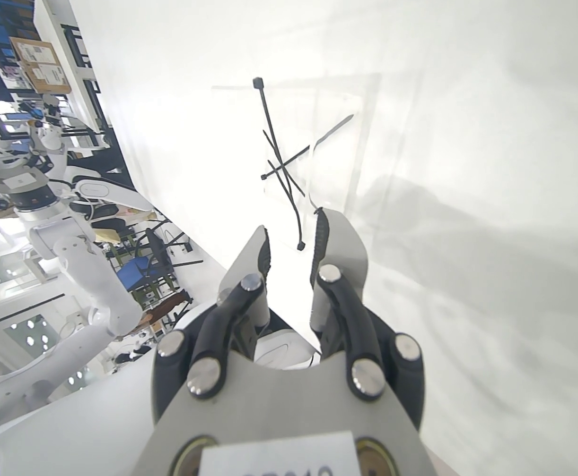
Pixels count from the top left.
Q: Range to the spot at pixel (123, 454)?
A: about 36.2 cm
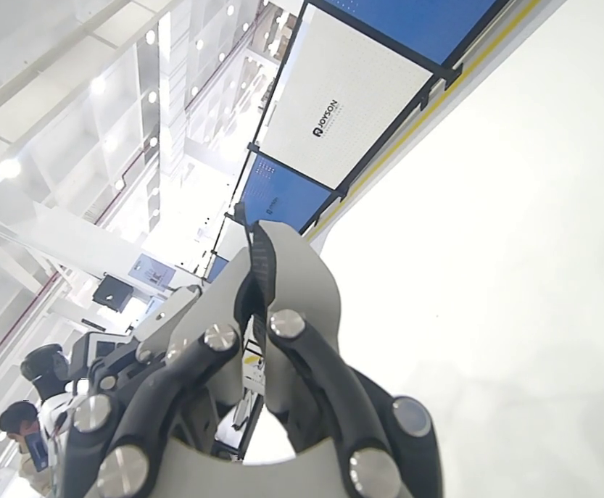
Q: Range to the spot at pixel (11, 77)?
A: about 566.2 cm
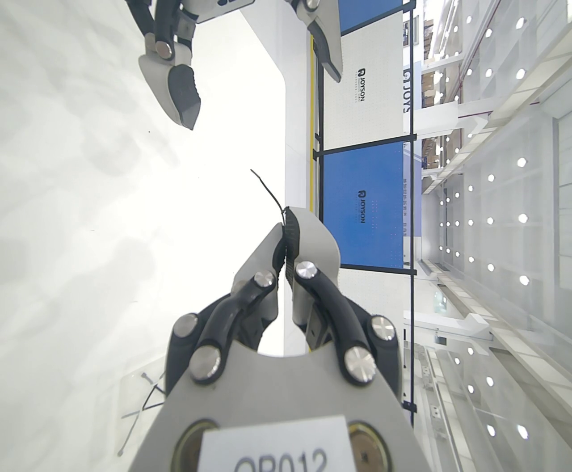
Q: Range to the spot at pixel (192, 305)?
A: about 33.1 cm
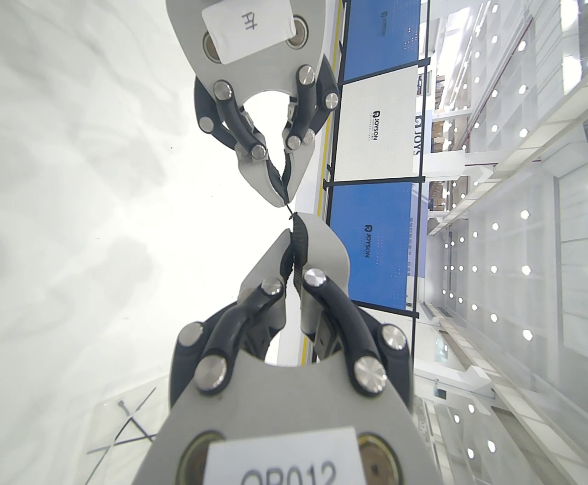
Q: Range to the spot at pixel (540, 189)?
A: about 432.8 cm
